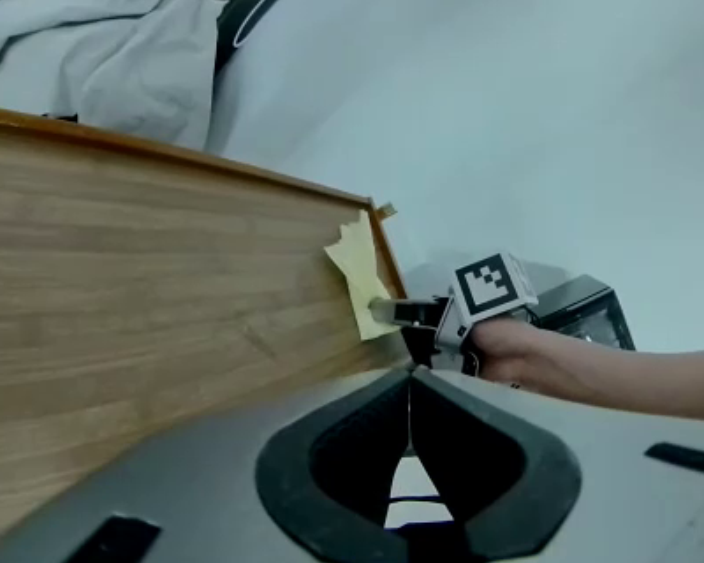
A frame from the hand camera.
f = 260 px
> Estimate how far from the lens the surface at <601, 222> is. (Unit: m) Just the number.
0.786
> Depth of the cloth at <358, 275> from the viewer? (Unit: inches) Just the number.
14.0
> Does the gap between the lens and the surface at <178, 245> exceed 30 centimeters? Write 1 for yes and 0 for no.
0
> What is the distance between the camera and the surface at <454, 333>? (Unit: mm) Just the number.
255
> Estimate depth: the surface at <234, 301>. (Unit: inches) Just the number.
9.2
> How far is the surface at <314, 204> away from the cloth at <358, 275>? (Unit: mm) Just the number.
112
